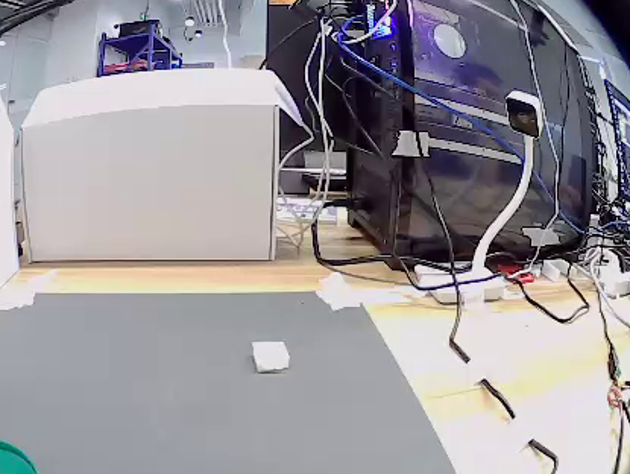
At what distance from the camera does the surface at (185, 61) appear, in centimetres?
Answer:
About 495.9 centimetres
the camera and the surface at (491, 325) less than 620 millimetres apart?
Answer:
Yes
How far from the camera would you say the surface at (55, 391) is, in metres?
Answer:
About 0.246 metres
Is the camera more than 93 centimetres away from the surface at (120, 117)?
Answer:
No
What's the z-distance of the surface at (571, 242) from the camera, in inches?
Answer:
About 23.4 inches
